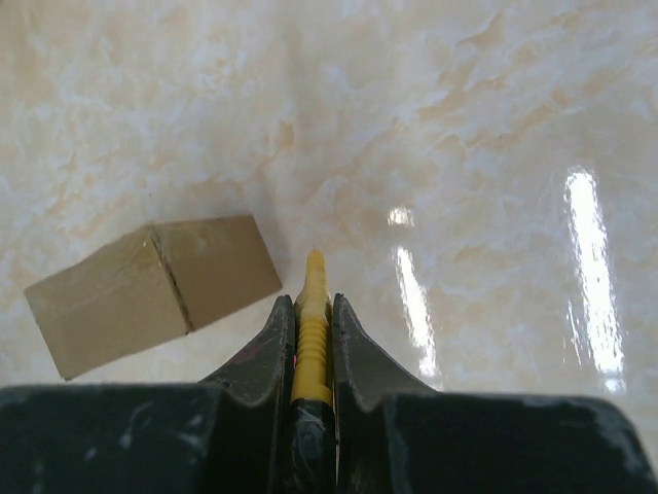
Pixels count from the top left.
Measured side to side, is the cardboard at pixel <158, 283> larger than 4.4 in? No
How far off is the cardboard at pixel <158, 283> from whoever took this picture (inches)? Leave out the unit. 8
